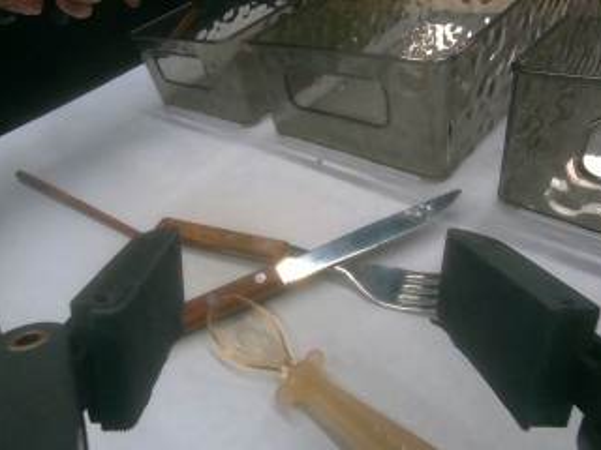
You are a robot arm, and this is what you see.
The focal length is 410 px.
estimated depth of the point at column 382, row 314: 19.6 cm.
the translucent amber spoon seen at column 290, row 366 distance from lens: 17.9 cm.
the wooden-handled fork seen at column 397, row 284 observed depth: 20.5 cm.
further back: the point at column 117, row 377 or the wooden-handled knife seen at column 346, row 248: The wooden-handled knife seen at column 346, row 248.
spatial distance the translucent amber spoon seen at column 290, row 366 to the wooden-handled knife seen at column 346, row 248: 6.9 cm.
the point at column 429, row 160 depth (from camera): 24.5 cm.
